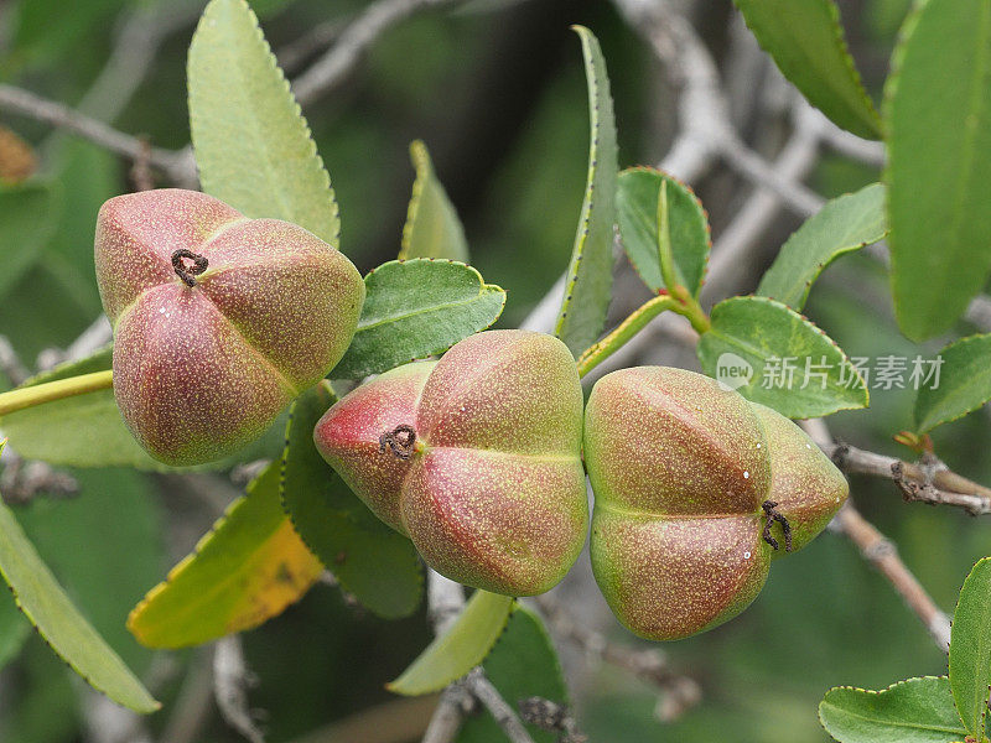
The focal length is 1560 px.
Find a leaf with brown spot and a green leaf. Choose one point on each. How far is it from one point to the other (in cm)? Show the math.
Leaf with brown spot: pixel (229, 575), depth ≈ 14.5 cm
Green leaf: pixel (592, 214), depth ≈ 13.1 cm
Offset across the image ≈ 4.6 cm
Depth offset = 14.5 - 13.1 = 1.4 cm
Straight-line distance = sqrt(offset across the image^2 + depth offset^2) = sqrt(4.6^2 + 1.4^2) = 4.8 cm
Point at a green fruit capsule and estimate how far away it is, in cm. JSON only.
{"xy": [214, 320], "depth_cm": 11.5}
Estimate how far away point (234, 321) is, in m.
0.116
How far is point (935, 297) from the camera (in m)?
0.112
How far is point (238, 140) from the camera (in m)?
0.141
